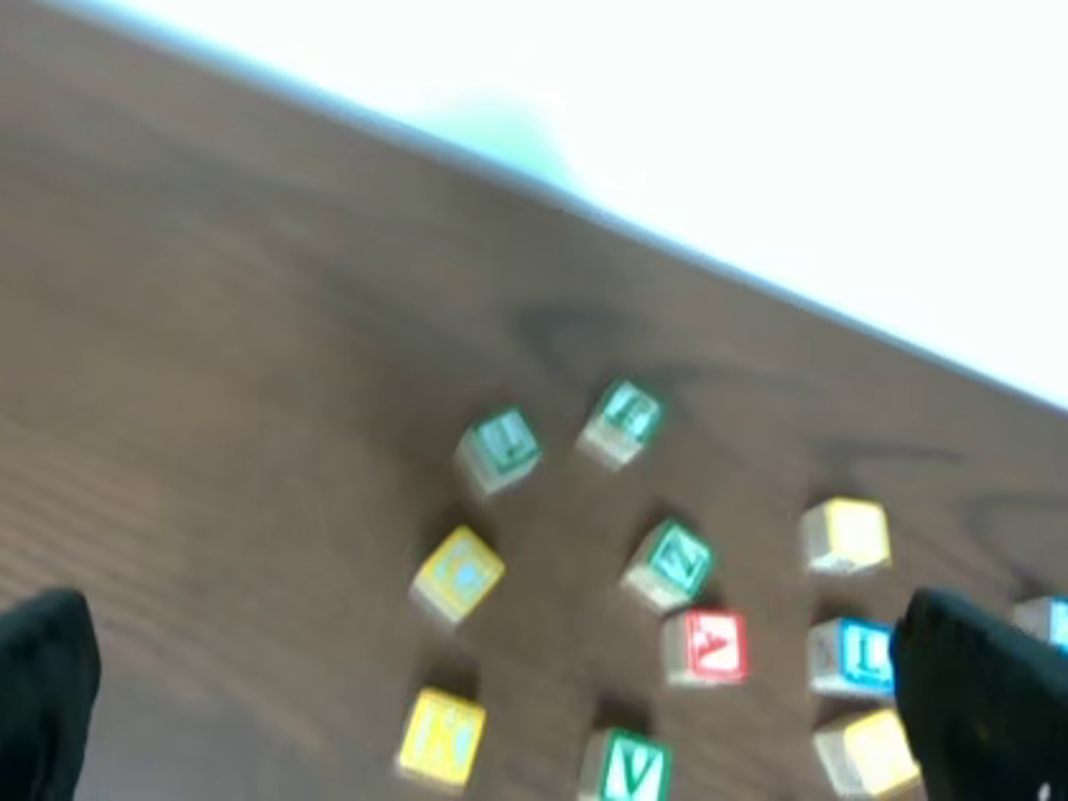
In a frame centered on the yellow-faced cube at x=462, y=570 with image x pointing right, is the x coordinate of the light-wood cube at x=847, y=529 positive or negative?
Answer: positive
Tracing a straight line with your finger from the yellow-faced cube at x=462, y=570 toward the light-wood cube at x=847, y=529, do you move right or left?
Answer: right
